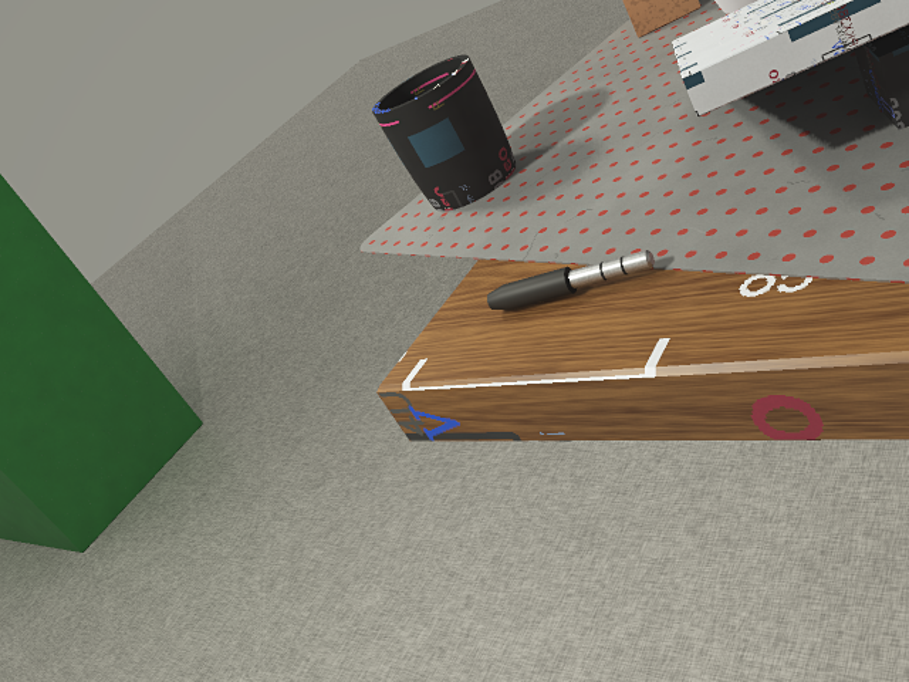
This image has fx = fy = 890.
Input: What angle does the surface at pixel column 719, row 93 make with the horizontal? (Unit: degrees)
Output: 78
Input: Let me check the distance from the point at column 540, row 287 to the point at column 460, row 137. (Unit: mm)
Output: 135
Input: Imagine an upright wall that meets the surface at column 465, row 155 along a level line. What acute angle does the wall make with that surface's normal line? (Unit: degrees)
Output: 87
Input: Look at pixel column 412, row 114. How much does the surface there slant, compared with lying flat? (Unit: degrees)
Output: 90
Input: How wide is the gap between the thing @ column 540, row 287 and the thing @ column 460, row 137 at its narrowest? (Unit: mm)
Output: 117
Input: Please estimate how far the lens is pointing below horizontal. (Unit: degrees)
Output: 26
